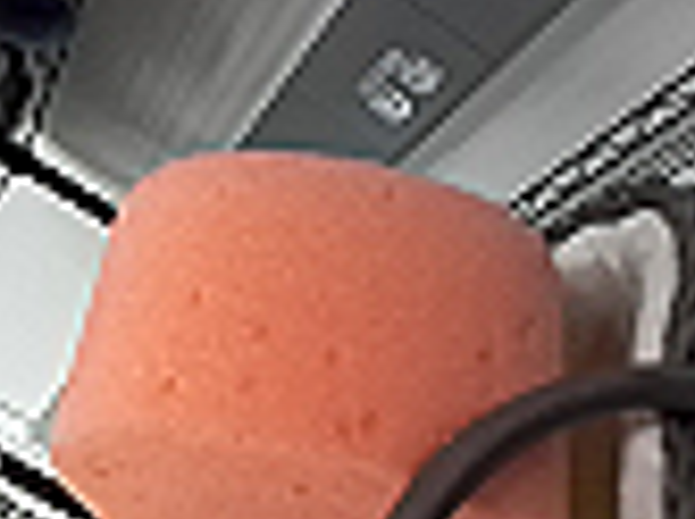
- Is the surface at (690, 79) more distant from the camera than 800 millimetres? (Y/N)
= N
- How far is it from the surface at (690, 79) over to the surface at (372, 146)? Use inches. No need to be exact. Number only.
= 10
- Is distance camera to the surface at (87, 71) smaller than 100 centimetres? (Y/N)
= Y
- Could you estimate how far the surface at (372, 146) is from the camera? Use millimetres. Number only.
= 681
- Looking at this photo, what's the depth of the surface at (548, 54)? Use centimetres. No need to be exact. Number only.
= 63
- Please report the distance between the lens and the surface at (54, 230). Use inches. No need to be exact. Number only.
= 39
